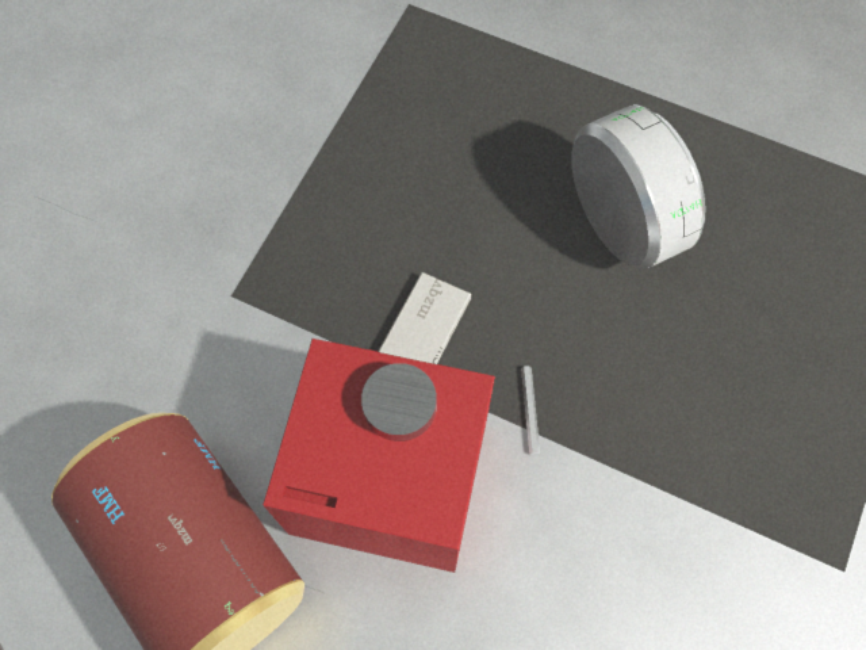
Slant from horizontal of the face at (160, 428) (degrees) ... 44
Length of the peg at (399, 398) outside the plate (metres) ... 0.011
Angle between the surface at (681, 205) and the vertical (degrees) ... 43
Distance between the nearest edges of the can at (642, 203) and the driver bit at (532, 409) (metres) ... 0.080
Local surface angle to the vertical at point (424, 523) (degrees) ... 90
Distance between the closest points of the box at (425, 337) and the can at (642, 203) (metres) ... 0.084
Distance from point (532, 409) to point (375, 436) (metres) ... 0.113
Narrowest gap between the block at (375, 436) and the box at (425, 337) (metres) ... 0.014
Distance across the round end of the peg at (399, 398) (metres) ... 0.034
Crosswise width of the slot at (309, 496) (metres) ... 0.005
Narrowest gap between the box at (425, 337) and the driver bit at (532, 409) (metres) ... 0.043
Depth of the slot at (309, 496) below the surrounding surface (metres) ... 0.005
